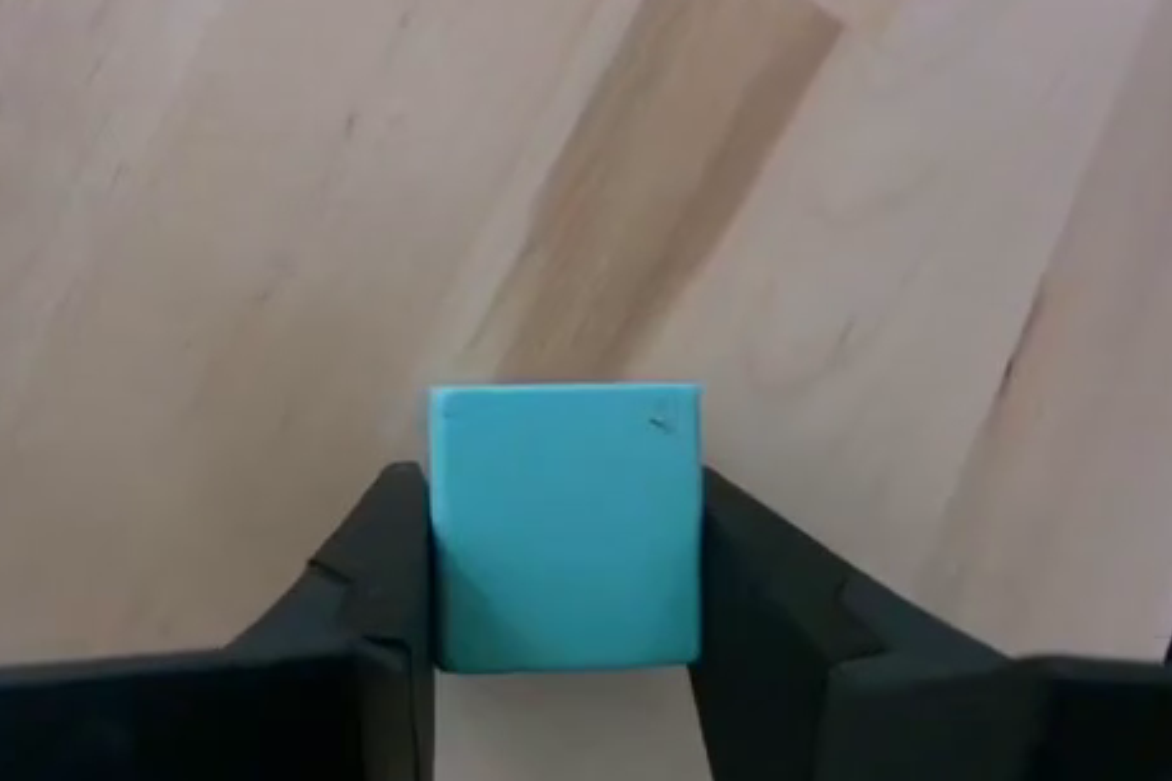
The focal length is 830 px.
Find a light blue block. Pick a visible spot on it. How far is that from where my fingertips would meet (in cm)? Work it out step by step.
Where the fingertips would meet: at (585, 515), depth ≈ 11.0 cm
Light blue block: at (563, 461), depth ≈ 8.9 cm
Forward = object depth - fingertip depth = 8.9 - 11.0 = -2.1 cm
Right of the fingertips ≈ -0.4 cm
Down from the fingertips ≈ -0.9 cm
Straight-line distance = √(forward² + right² + down²) = √((-2.1)² + (-0.4)² + (-0.9)²) = 2.3 cm
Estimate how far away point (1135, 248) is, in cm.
14.1
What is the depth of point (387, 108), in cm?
11.5
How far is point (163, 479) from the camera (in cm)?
10.8
